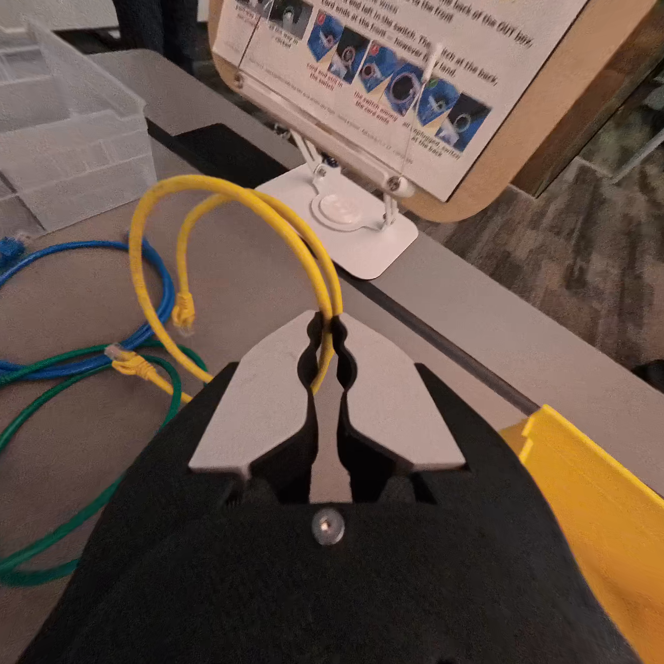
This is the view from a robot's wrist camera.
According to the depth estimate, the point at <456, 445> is 7 centimeters from the camera.
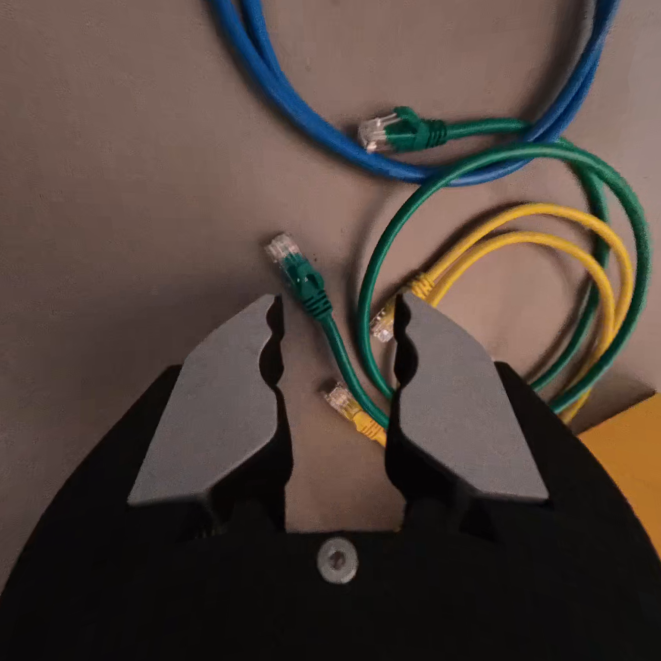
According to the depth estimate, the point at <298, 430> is 18 centimeters from the camera.
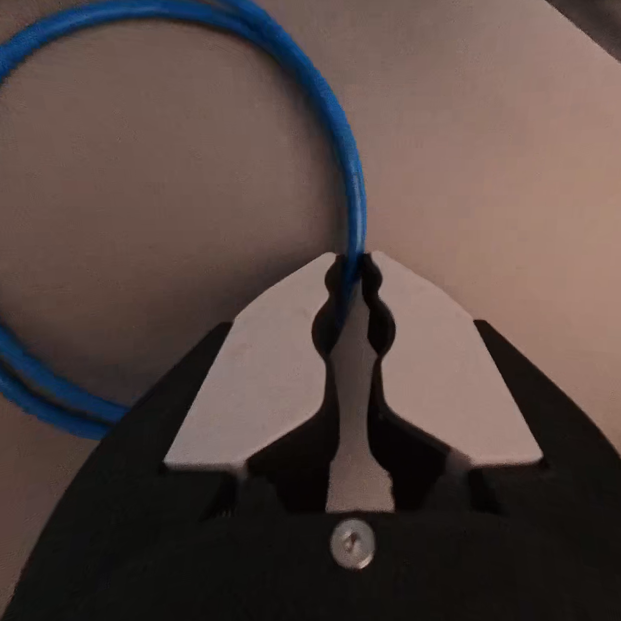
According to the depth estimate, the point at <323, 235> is 15 centimeters from the camera.
